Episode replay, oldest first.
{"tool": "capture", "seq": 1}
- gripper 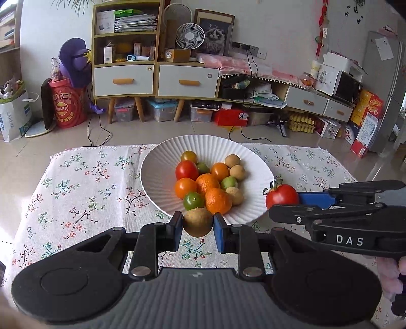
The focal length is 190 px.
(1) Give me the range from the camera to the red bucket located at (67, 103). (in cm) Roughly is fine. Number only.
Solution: 93
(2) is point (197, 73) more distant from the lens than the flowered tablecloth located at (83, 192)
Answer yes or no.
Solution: yes
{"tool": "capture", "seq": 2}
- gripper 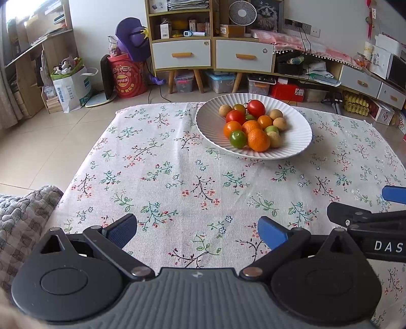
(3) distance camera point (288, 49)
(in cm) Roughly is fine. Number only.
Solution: 86
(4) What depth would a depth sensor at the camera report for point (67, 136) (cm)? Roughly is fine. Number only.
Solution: 99
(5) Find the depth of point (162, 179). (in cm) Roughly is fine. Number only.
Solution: 28
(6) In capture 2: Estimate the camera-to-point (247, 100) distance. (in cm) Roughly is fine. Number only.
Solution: 36
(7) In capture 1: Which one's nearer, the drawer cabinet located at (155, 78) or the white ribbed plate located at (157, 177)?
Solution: white ribbed plate
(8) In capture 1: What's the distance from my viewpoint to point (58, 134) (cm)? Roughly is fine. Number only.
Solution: 95
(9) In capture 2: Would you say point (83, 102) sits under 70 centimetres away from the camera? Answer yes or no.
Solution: no
